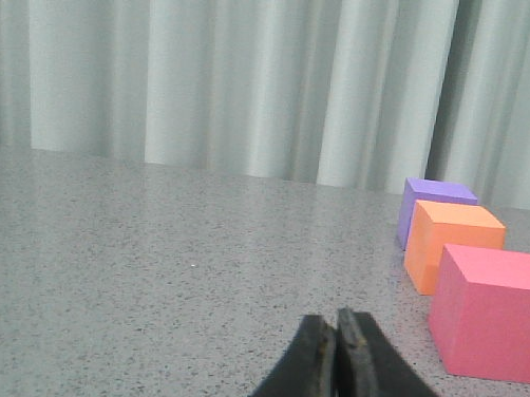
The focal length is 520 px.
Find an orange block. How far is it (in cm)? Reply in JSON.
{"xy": [440, 224], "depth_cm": 39.1}
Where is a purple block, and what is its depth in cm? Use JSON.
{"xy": [416, 189], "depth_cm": 48.9}
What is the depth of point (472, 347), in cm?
30.1
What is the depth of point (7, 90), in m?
0.685
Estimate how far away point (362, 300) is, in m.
0.385
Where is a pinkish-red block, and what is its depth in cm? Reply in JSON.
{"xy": [498, 310], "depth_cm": 29.4}
